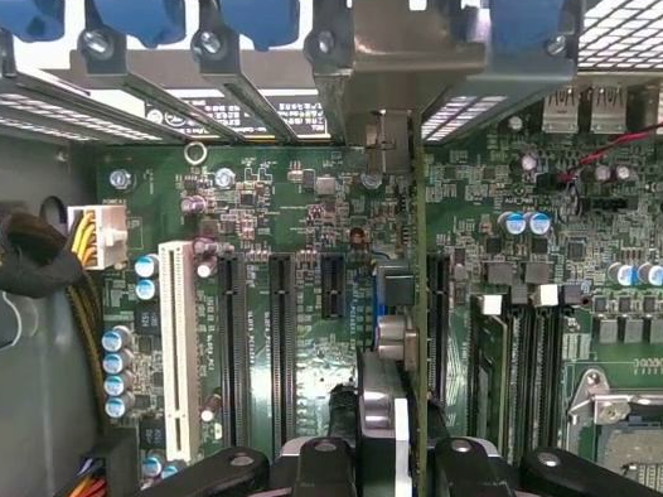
Is the gap between the camera and the motherboard at (294, 212) smaller than 9 cm? Return a boolean.
=> false
Kindly provide the distance between the CPU socket at (639, 428) and point (255, 34). Use cm.
=> 21.5
I'm checking: point (255, 34) further than 10 cm from the camera? Return a boolean.
=> false
